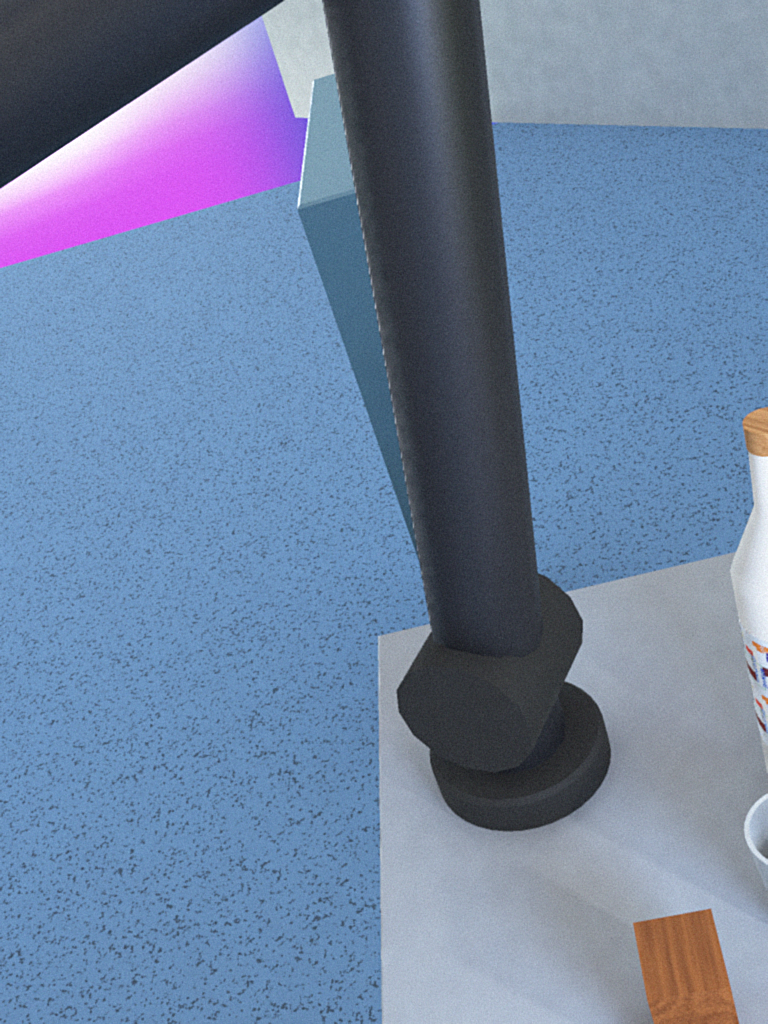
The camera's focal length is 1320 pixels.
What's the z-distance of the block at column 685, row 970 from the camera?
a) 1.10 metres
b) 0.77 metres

b

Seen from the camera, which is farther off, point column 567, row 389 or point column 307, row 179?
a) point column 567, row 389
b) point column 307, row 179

a

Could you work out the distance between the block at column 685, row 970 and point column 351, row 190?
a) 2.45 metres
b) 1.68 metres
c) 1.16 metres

c

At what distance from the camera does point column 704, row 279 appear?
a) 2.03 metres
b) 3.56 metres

b

